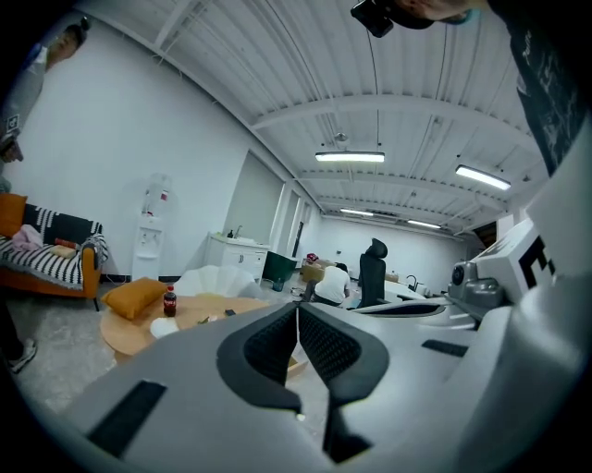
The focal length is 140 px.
Which is nearer to the camera, would you say: the surface at <234, 218> or the surface at <194, 208>?
=> The surface at <194, 208>.
The surface at <292, 275> vs the surface at <199, 261>: is the first one farther from the camera? Answer yes or no.
=> Yes.
Not the pixel distance, the real one: how far is the surface at <292, 275> from the surface at <234, 218>?
=> Around 7.8 ft.
